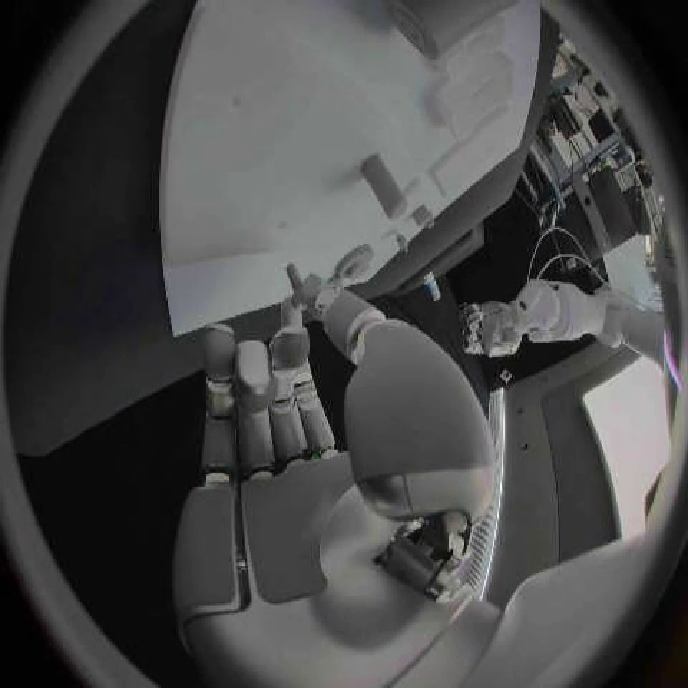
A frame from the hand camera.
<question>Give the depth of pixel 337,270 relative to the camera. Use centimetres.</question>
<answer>26.8</answer>
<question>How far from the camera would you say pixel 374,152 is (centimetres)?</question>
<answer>11.2</answer>
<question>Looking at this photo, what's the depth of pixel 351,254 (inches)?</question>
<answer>9.9</answer>
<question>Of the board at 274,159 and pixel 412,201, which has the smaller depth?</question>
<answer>board at 274,159</answer>
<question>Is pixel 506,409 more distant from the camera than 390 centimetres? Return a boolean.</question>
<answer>false</answer>
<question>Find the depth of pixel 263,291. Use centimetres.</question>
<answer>20.3</answer>
